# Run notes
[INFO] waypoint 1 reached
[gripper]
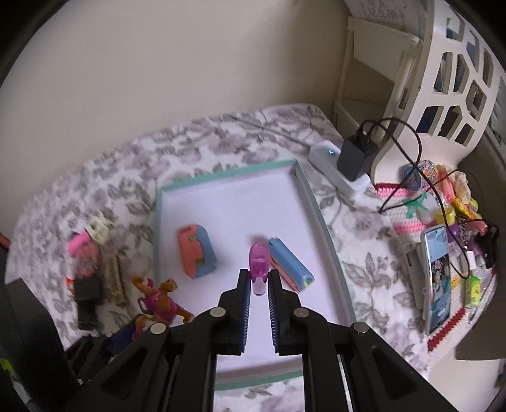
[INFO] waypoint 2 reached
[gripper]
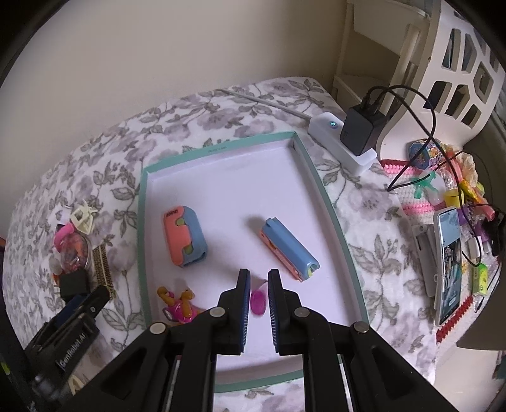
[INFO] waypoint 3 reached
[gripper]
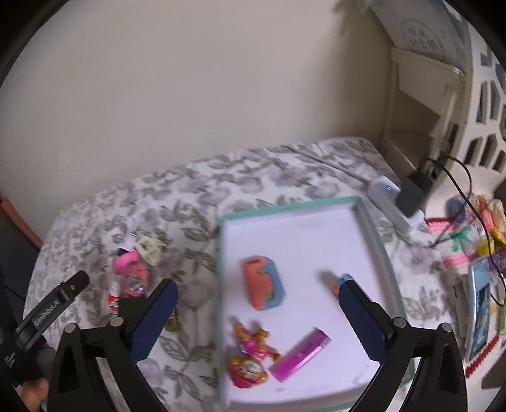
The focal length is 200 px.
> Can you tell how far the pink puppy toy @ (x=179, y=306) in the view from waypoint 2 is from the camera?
174 mm
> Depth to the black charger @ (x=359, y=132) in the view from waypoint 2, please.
200 mm
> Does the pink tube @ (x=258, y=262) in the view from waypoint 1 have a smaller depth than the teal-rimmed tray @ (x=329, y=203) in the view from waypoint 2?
Yep
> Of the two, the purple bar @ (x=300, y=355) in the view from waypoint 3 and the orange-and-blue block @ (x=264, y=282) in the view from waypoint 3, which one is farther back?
The orange-and-blue block
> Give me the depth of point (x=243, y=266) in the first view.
246 mm
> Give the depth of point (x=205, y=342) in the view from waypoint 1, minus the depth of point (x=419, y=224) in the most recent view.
-200 mm
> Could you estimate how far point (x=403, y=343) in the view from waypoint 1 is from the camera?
178 mm
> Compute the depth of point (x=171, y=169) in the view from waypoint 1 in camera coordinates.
336 mm
